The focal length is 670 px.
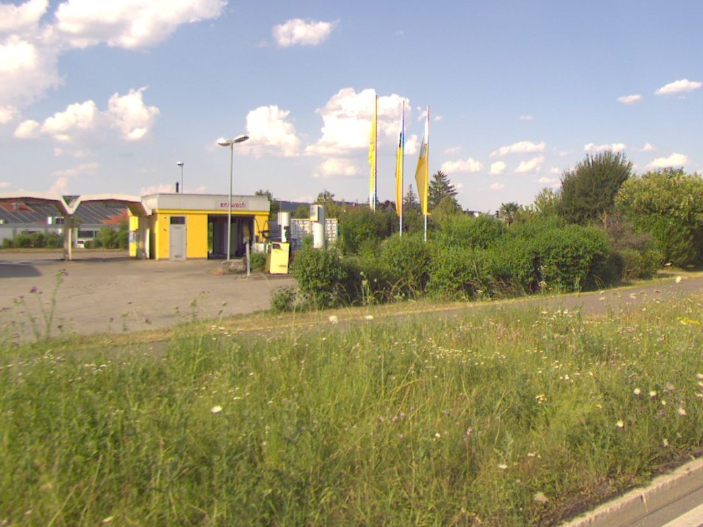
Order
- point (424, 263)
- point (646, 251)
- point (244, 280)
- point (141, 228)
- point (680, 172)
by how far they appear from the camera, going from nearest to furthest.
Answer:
point (424, 263)
point (646, 251)
point (244, 280)
point (680, 172)
point (141, 228)

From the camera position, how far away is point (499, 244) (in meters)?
17.1

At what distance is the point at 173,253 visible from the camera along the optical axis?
153 ft

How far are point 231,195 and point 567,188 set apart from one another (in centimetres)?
3553

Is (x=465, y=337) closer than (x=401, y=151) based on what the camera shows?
Yes

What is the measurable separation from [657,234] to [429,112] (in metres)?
17.1

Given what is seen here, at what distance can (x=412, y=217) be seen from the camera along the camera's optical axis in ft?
259

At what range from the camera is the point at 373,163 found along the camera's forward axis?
121ft

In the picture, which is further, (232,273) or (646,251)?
(232,273)

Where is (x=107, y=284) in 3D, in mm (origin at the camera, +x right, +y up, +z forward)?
(-9461, -765, 26887)

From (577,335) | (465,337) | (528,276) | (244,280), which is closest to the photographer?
(577,335)

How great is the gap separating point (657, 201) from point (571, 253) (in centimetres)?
1106

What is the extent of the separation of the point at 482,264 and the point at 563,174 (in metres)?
55.0

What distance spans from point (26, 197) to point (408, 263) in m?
37.5

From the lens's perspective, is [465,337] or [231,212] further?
[231,212]

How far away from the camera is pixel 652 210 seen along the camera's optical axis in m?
26.5

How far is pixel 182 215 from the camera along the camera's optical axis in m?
46.9

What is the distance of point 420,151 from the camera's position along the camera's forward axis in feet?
130

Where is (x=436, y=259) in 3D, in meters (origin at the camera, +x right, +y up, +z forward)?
(2.01, 0.10, 15.64)

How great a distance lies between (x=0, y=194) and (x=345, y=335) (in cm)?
4128

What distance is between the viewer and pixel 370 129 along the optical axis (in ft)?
121

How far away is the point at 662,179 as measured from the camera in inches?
1034

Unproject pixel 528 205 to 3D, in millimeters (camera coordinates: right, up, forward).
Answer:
(20327, 6436, 75512)
